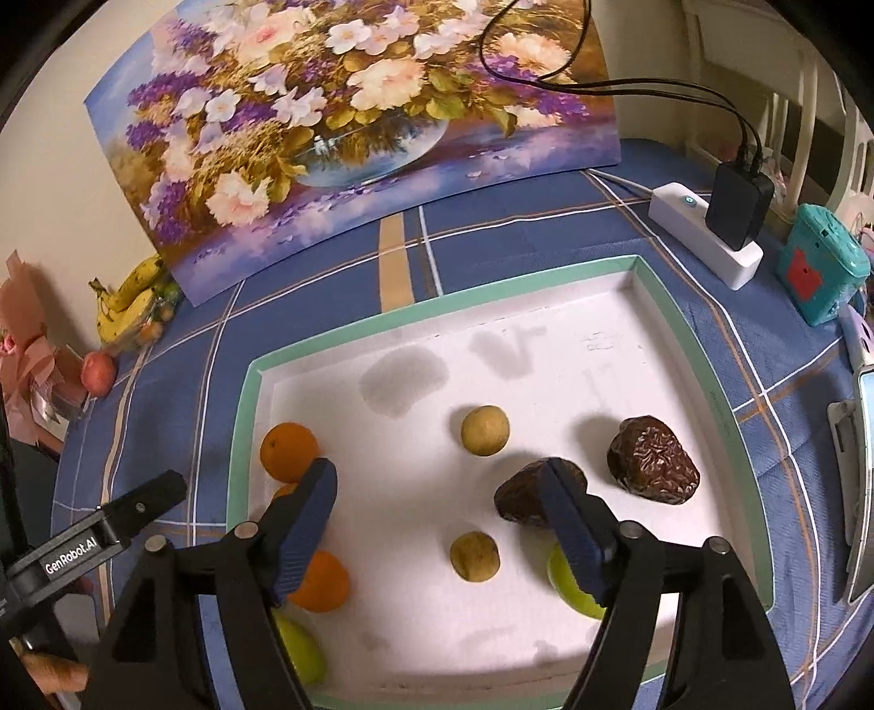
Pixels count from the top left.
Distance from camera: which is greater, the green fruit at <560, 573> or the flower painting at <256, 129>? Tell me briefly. The flower painting lies farther out.
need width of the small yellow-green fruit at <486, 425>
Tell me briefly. It measures about 0.025 metres.
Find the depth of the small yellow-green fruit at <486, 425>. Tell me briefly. About 0.165 metres from the camera.
